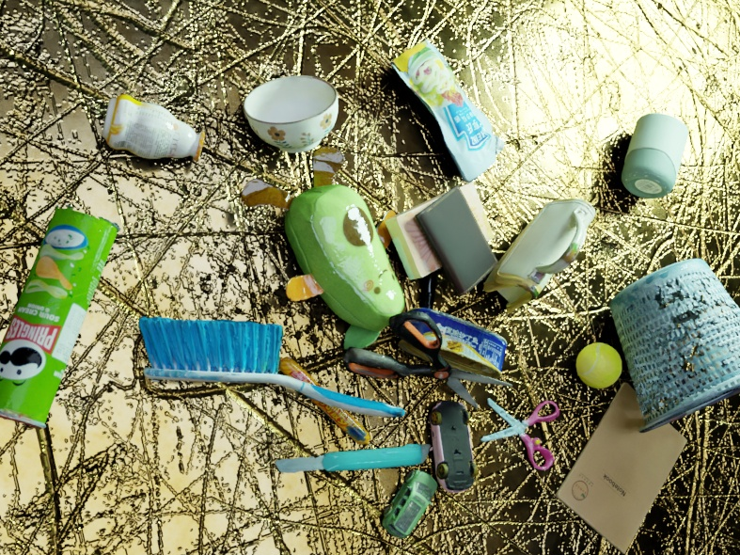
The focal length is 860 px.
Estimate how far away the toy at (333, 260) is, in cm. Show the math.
Edges: (311, 162), (388, 325)
Actual size ≈ 22.4 cm
Size in pixels = √((388 − 311)² + (325 − 162)²) = 180 px
Distance = focal length × actual size / size in pixels = 860 × 22.4 / 180 = 107.0 cm
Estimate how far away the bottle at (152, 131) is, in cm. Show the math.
Edges: (105, 117), (202, 146)
Actual size ≈ 11.7 cm
Size in pixels = √((202 − 105)² + (146 − 117)²) = 101 px
Distance = focal length × actual size / size in pixels = 860 × 11.7 / 101 = 99.6 cm
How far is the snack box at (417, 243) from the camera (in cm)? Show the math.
Edges: (401, 263), (489, 223)
Actual size ≈ 12.8 cm
Size in pixels = √((489 − 401)² + (263 − 223)²) = 97 px
Distance = focal length × actual size / size in pixels = 860 × 12.8 / 97 = 113.5 cm
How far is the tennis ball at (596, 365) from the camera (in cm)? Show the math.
Edges: (598, 342), (598, 389)
Actual size ≈ 6.8 cm
Size in pixels = 389 − 342 = 47 px
Distance = focal length × actual size / size in pixels = 860 × 6.8 / 47 = 124.4 cm
